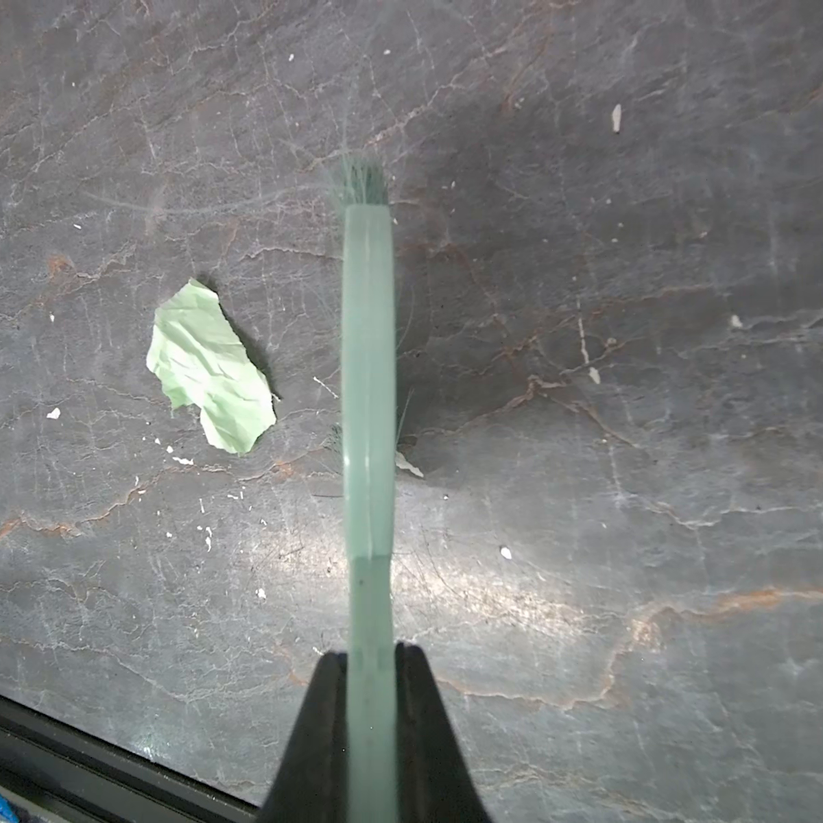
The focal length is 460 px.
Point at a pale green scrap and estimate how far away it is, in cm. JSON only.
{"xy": [202, 367], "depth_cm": 22.2}
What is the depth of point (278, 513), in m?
0.23
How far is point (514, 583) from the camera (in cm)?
19.6
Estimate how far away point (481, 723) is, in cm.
20.5
